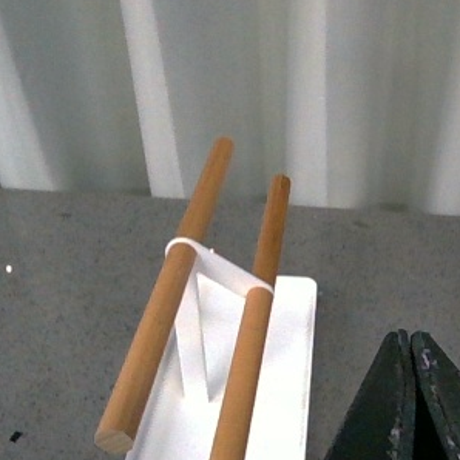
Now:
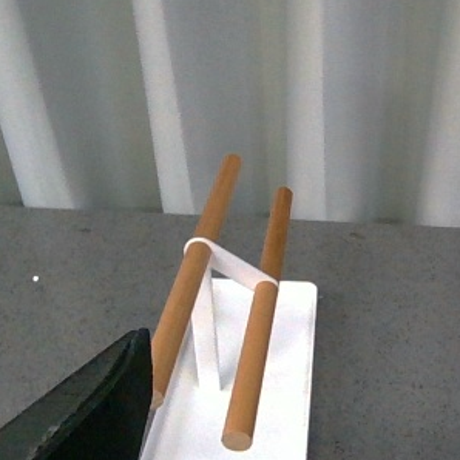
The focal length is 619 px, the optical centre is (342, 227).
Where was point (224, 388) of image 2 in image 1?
[213, 399]
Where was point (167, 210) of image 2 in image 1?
[155, 193]
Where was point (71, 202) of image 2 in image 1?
[51, 183]
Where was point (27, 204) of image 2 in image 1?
[3, 185]
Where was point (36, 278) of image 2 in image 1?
[9, 269]
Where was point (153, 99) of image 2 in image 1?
[138, 73]
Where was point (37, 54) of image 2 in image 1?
[9, 21]
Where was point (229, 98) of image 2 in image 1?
[222, 72]
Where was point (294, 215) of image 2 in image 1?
[292, 201]
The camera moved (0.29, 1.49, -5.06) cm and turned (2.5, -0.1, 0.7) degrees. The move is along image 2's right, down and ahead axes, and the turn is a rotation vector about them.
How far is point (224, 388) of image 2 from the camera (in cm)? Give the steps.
Match in image 1: (213, 399)
Lens distortion: small
With the camera's turn undone = (213, 399) rotated by (-2.5, 0.1, -0.7) degrees = (215, 430)
Disparity in y = 430 - 388 = 42 px
Pixels from centre = 430 - 227 = 203 px
Depth = (focal length * move down - pixels from centre * move ahead) / disparity = (619 * 1.49 - 203 * (-5.06)) / 42 = (922.31 - (-1027.18)) / 42 = 1949.49 / 42 = 46.4 cm
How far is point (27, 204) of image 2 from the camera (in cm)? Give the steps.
Match in image 1: (3, 185)
Lens distortion: small
With the camera's turn undone = (3, 185) rotated by (-2.5, 0.1, -0.7) degrees = (5, 216)
Disparity in x = 5 - 27 = -22 px
Pixels from centre = 5 - 342 = -337 px
Depth = (focal length * move right - pixels from centre * move ahead) / disparity = (619 * 0.29 - (-337) * (-5.06)) / (-22) = (179.51 - 1705.22) / (-22) = -1525.71 / (-22) = 69.4 cm
